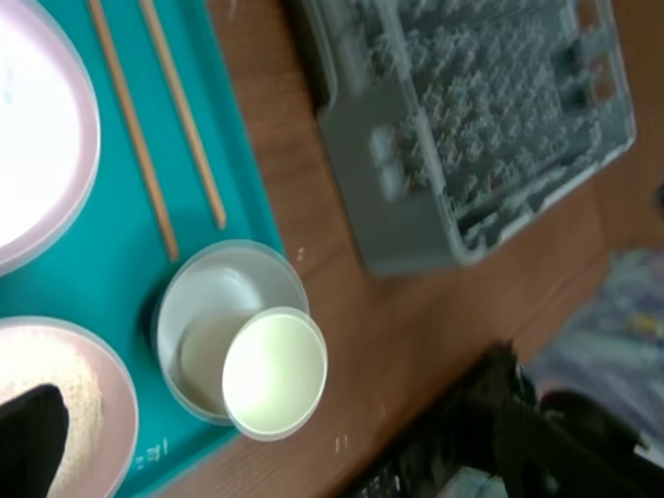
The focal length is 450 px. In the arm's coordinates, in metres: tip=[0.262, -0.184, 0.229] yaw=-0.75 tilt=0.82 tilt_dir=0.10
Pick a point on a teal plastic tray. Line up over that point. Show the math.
Teal plastic tray: at (89, 284)
Going straight down, the gripper lands at: (78, 340)
Gap right in the picture ≈ 0.011 m
Gap up in the picture ≈ 0.035 m
Picture right, in the arm's axes = (cos(yaw), sin(yaw)) = (cos(-0.75), sin(-0.75)) = (0.732, -0.682)
Picture up, in the arm's axes = (-sin(yaw), cos(yaw)) = (0.682, 0.732)
Move = gap right * picture right + gap up * picture up = 0.011 * (0.732, -0.682) + 0.035 * (0.682, 0.732) = (0.032, 0.018) m
Goal = tip + move = (0.262, -0.184) + (0.032, 0.018) = (0.294, -0.166) m
Length of the move = sqrt(0.032^2 + 0.018^2) = 0.037 m
Lined up before moving (within 0.02 m)? 0.037 >= 0.02, so no
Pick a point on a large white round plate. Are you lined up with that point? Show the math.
Large white round plate: at (33, 179)
Going straight down, the gripper lands at: (78, 340)
Gap right in the picture ≈ -0.027 m
Gap up in the picture ≈ 0.098 m
Picture right, in the arm's axes = (cos(yaw), sin(yaw)) = (cos(-0.75), sin(-0.75)) = (0.732, -0.682)
Picture up, in the arm's axes = (-sin(yaw), cos(yaw)) = (0.682, 0.732)
Move = gap right * picture right + gap up * picture up = -0.027 * (0.732, -0.682) + 0.098 * (0.682, 0.732) = (0.047, 0.090) m
Goal = tip + move = (0.262, -0.184) + (0.047, 0.090) = (0.309, -0.094) m
Length of the move = sqrt(0.047^2 + 0.090^2) = 0.102 m
Lined up (within 0.02 m)? 0.102 >= 0.02, so no
